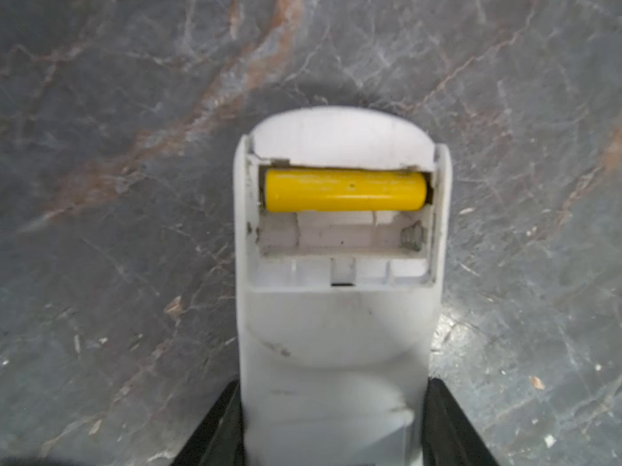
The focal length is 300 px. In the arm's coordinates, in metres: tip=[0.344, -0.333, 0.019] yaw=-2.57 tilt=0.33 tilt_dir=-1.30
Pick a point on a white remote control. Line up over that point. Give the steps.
White remote control: at (335, 333)
Spot straight below the gripper: (329, 402)
Gap right in the picture ≈ 0.001 m
Gap up in the picture ≈ 0.027 m
Picture right, in the arm's axes = (cos(yaw), sin(yaw)) = (cos(-2.57), sin(-2.57)) = (-0.841, -0.541)
Picture up, in the arm's axes = (-sin(yaw), cos(yaw)) = (0.541, -0.841)
Move = gap right × picture right + gap up × picture up = 0.001 × (-0.841, -0.541) + 0.027 × (0.541, -0.841) = (0.014, -0.023) m
New position = tip + move = (0.344, -0.333) + (0.014, -0.023) = (0.358, -0.356) m
Distance to move = √(0.014² + (-0.023)²) = 0.027 m
Lined up before moving (within 0.02 m)? 0.027 ≥ 0.02, so no
